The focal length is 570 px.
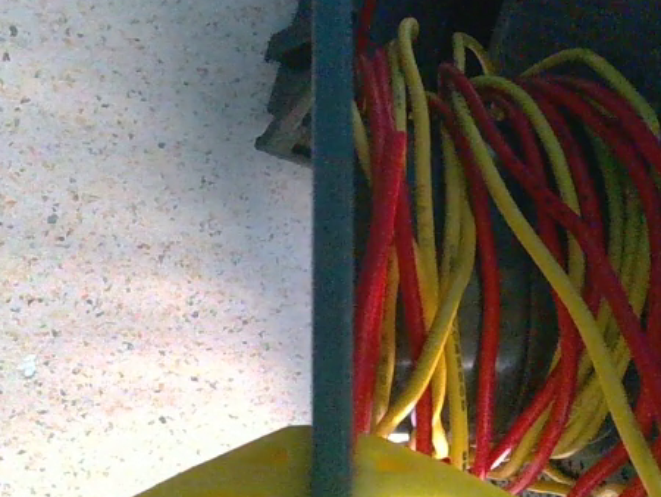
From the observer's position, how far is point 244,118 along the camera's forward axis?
12.06 inches

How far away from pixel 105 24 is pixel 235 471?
252mm

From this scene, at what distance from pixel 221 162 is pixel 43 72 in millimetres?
92

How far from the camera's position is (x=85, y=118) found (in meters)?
0.267

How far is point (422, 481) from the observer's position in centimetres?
7.3

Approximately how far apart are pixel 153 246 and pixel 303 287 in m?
0.090

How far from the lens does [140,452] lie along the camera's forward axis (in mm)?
298

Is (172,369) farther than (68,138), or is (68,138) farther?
(172,369)

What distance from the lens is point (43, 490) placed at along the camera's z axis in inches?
10.84

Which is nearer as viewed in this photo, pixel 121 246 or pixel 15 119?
pixel 15 119

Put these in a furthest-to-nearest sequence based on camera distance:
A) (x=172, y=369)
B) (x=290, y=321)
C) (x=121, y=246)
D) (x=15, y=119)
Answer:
(x=290, y=321) → (x=172, y=369) → (x=121, y=246) → (x=15, y=119)

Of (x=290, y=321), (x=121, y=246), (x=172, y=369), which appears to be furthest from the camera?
(x=290, y=321)

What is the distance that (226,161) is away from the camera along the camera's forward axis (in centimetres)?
30.4

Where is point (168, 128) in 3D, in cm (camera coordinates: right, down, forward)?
(-8.2, -6.0, 28.7)

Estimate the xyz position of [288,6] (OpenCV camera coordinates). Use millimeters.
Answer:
(-23, -132, 311)

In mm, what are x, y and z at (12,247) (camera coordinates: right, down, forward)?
(-145, 0, 257)

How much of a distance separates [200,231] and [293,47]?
10.5cm

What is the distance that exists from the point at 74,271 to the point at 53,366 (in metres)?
0.047

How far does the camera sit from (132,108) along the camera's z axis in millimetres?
277

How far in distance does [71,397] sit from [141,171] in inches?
4.59

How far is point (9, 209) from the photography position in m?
0.255

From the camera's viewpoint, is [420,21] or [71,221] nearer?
[71,221]

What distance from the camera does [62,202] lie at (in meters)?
0.266
